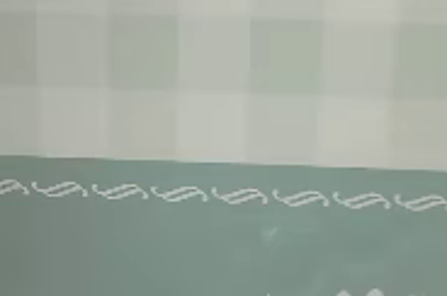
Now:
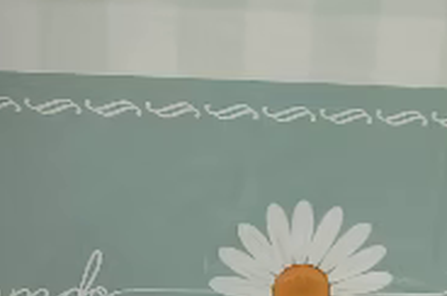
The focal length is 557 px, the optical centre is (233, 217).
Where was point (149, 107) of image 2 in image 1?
[214, 193]
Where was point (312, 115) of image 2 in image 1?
[386, 202]
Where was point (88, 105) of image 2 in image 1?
[153, 190]
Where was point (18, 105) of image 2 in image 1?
[87, 191]
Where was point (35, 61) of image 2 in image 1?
[105, 148]
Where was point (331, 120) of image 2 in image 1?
[407, 207]
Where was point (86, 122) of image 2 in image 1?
[152, 207]
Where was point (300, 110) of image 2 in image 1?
[372, 197]
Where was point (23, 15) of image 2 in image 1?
[95, 104]
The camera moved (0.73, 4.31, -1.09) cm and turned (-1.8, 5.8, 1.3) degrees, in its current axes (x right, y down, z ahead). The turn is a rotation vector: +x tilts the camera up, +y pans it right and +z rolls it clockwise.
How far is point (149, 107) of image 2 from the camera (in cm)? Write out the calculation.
Same point in image 1: (214, 193)
Lens distortion: small
Corrected for the turn = (214, 193) rotated by (1.8, -5.8, -1.3) degrees = (156, 176)
Parallax in y = 176 - 107 = 69 px
Pixels from centre = 176 - 217 = -41 px
Depth = (focal length · move down - pixels from centre · move ahead) / parallax = (557 · 4.31 - (-41) · (-1.09)) / 69 = (2400.67 - 44.69) / 69 = 2355.98 / 69 = 34.1 cm
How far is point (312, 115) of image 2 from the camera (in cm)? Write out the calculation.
Same point in image 1: (386, 202)
Lens distortion: small
Corrected for the turn = (386, 202) rotated by (1.8, -5.8, -1.3) degrees = (326, 182)
Parallax in y = 182 - 115 = 67 px
Pixels from centre = 182 - 217 = -35 px
Depth = (focal length · move down - pixels from centre · move ahead) / parallax = (557 · 4.31 - (-35) · (-1.09)) / 67 = (2400.67 - 38.15) / 67 = 2362.52 / 67 = 35.3 cm
